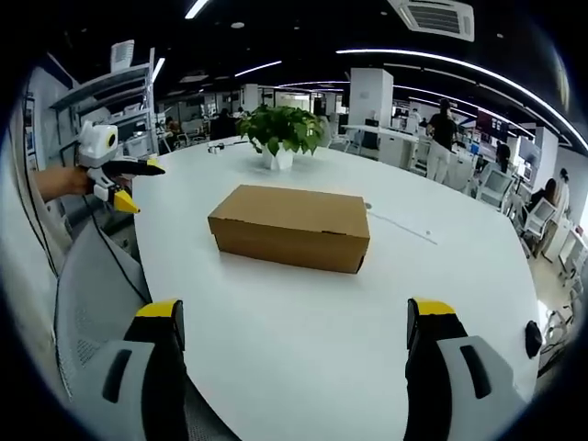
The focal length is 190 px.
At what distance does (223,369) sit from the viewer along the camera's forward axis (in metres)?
0.19

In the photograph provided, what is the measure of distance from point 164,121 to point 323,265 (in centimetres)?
636.5

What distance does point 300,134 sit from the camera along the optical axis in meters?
0.70

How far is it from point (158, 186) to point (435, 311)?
993 mm

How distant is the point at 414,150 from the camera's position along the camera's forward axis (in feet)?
8.83

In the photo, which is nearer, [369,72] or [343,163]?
[343,163]

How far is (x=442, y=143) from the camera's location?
6.126 ft

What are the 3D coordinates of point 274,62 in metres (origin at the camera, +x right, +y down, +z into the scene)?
(-0.613, -4.566, 4.329)

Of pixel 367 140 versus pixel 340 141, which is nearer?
pixel 340 141

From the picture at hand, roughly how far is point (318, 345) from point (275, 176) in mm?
656

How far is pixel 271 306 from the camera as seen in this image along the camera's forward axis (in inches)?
11.41

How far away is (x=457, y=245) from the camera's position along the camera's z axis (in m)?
0.40

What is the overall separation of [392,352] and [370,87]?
5.98m

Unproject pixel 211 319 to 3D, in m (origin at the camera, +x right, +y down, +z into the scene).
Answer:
(-0.134, 0.164, 0.259)

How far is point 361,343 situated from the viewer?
228 mm

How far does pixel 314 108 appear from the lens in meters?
5.73

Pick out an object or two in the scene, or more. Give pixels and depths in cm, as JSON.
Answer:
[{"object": "box", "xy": [289, 227], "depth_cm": 31.9}]
